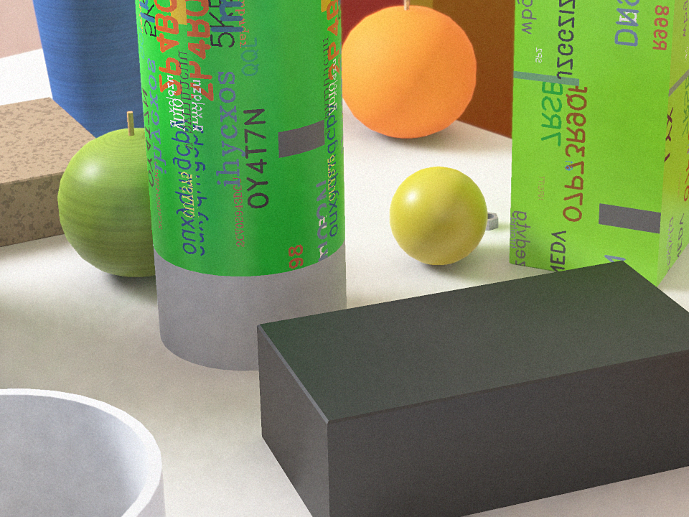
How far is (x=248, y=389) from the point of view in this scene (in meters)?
0.619

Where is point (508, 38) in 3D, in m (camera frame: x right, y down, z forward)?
(0.238, -0.319, 2.386)

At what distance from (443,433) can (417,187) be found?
0.198 meters

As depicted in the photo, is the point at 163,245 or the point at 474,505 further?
the point at 163,245

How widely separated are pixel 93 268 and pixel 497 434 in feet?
0.843

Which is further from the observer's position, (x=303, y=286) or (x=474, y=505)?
(x=303, y=286)

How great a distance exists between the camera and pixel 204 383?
0.624 m

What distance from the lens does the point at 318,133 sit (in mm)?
607

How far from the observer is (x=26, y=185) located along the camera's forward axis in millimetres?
740

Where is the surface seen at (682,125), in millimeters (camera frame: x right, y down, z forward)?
(141, -55, 685)

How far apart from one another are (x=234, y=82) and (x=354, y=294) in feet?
0.459

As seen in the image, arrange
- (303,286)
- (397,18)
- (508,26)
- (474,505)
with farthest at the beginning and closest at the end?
(508,26), (397,18), (303,286), (474,505)

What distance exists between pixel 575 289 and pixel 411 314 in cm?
6.2

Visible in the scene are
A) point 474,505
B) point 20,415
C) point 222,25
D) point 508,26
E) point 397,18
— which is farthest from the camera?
point 508,26

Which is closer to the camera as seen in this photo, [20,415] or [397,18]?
[20,415]

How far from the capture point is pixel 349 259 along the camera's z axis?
2.381ft

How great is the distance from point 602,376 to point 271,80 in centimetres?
15.9

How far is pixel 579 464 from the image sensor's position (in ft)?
1.788

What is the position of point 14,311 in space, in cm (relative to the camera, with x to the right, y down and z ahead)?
(-13.7, 2.2, 68.5)

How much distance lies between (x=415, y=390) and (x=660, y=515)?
0.092 metres

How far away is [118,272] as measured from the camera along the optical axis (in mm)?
698

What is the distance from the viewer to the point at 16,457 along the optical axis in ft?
1.405

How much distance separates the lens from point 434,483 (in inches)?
20.75
